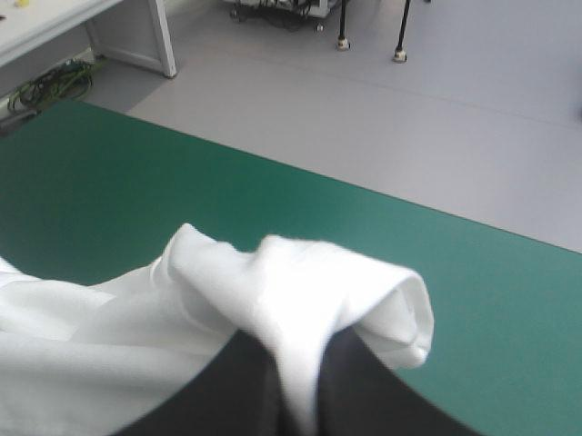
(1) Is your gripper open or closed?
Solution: It looks closed, pinching some fabric.
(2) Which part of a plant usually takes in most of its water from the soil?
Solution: The roots
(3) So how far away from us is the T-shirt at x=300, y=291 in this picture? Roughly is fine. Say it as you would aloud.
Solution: ten centimetres
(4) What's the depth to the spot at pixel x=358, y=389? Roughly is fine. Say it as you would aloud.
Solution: seven centimetres
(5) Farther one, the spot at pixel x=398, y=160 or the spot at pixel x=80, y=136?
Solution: the spot at pixel x=398, y=160
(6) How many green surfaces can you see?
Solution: Just one
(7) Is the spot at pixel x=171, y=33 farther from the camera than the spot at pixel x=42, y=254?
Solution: yep
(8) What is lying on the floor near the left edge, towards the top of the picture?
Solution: It is a tangle of cables.
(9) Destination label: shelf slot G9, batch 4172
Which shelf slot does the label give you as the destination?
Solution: The label gives shelf slot G9.
